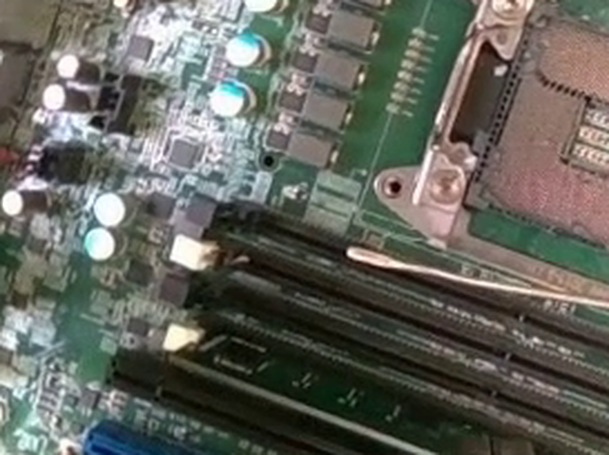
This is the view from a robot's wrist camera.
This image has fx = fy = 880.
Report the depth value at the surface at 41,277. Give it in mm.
It's about 244 millimetres away.
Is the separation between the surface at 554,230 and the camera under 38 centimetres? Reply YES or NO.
YES
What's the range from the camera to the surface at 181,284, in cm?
About 21.5 centimetres from the camera.
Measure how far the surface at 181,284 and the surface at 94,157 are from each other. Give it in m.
Straight line: 0.046 metres.
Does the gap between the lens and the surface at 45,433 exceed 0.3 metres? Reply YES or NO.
NO
